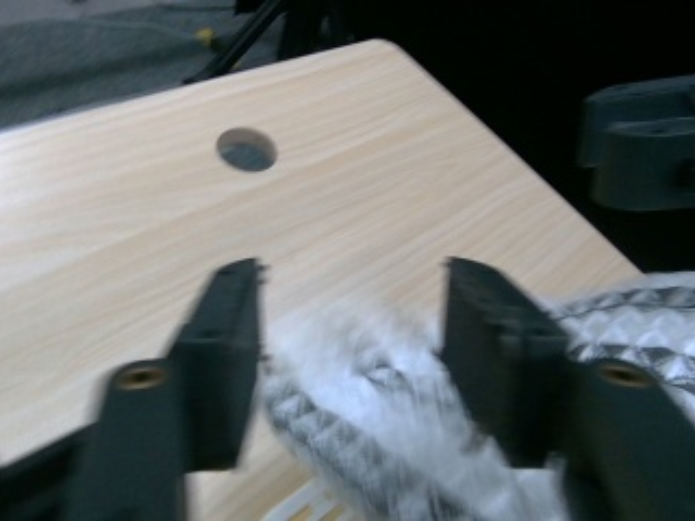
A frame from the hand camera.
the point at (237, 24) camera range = 152.7 cm
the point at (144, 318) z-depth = 27.6 cm
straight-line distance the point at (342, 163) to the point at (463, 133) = 15.2 cm
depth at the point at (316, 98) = 43.9 cm
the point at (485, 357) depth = 8.2 cm
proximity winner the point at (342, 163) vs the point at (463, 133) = the point at (342, 163)
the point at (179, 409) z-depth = 6.4 cm
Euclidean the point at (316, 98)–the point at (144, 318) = 26.4 cm
